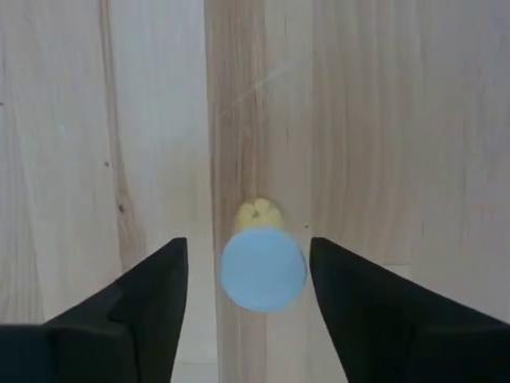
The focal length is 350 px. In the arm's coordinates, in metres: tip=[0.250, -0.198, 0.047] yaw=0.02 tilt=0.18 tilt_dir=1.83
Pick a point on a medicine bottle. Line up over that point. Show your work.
Medicine bottle: at (261, 269)
Going straight down, the gripper lands at: (251, 254)
Offset right in the image ≈ 0.003 m
Offset up in the image ≈ -0.003 m
Image right, in the arm's axes = (cos(yaw), sin(yaw)) = (cos(0.02), sin(0.02)) = (1.000, 0.020)
Image up, in the arm's axes = (-sin(yaw), cos(yaw)) = (-0.020, 1.000)
Move = offset right × image right + offset up × image up = 0.003 × (1.000, 0.020) + (-0.003) × (-0.020, 1.000) = (0.003, -0.003) m
New position = tip + move = (0.250, -0.198) + (0.003, -0.003) = (0.253, -0.201) m
Length of the move = √(0.003² + (-0.003)²) = 0.004 m
Lined up before the move (within 0.02 m)? 0.004 < 0.02, so yes
